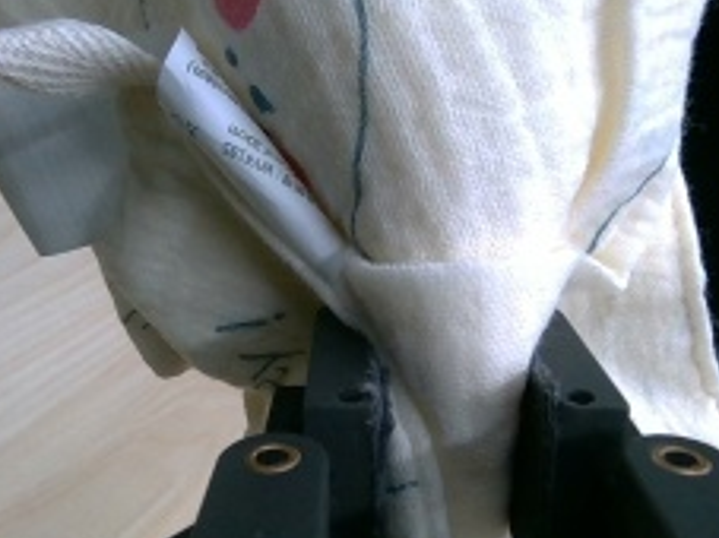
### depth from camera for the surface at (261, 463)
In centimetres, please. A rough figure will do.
7

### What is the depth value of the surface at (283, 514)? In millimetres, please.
61

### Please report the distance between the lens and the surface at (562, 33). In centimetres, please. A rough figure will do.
8

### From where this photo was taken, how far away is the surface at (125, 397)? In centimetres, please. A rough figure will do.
32

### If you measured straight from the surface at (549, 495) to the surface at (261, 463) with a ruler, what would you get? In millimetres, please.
33

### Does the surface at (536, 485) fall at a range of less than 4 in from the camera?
yes

